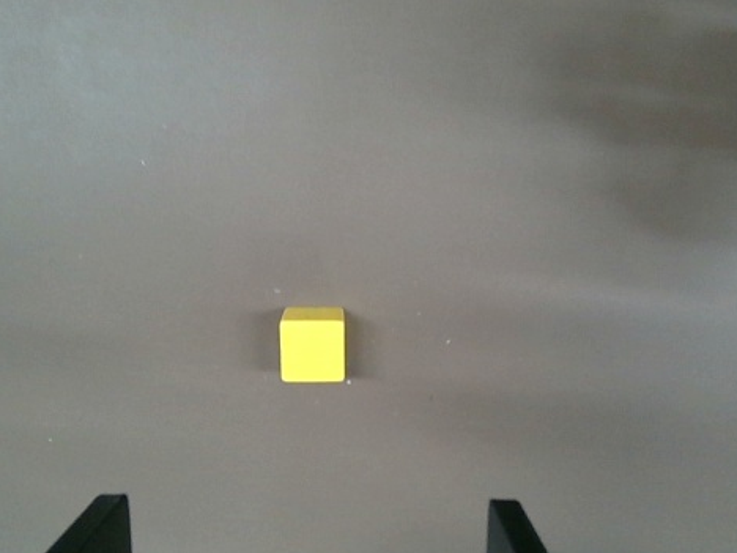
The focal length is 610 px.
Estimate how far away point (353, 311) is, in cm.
51.6
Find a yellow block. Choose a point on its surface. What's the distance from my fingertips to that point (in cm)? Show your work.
Where the fingertips would meet: at (314, 514), depth ~ 16.4 cm
Yellow block: at (312, 347), depth ~ 47.0 cm
Forward = object depth - fingertip depth = 47.0 - 16.4 = 30.6 cm
Right of the fingertips ~ -2.2 cm
Down from the fingertips ~ -1.7 cm
Straight-line distance = sqrt(forward**2 + right**2 + down**2) = sqrt(30.6**2 + (-2.2)**2 + (-1.7)**2) = 30.7 cm
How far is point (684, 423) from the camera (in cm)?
53.4
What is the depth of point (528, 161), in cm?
49.1
